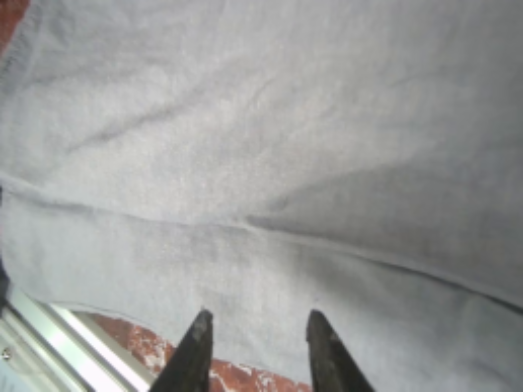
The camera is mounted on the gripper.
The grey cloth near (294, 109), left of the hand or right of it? Right.
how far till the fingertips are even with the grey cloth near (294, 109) 76 mm.
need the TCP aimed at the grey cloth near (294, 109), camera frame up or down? Up.
